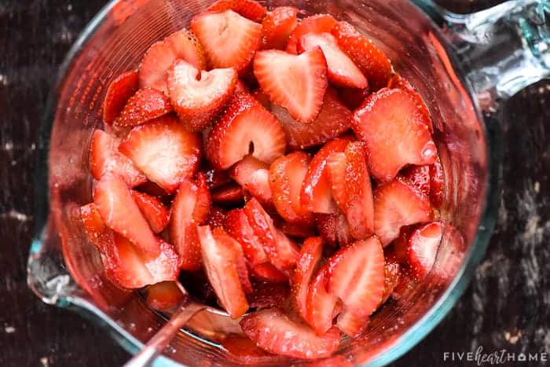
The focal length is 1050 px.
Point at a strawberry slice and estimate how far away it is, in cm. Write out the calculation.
Position in the image: (288, 335)
Edge pixels: (240, 321), (337, 349)
Size in the image = √((337 − 240)² + (349 − 321)²) = 101 px
True size ≈ 3.5 cm
Distance from the camera = focal length × true size ÷ size in the image = 1050 × 3.5 ÷ 101 = 36.4 cm
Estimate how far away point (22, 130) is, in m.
0.43
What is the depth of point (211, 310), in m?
0.38
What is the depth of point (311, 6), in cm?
39.5
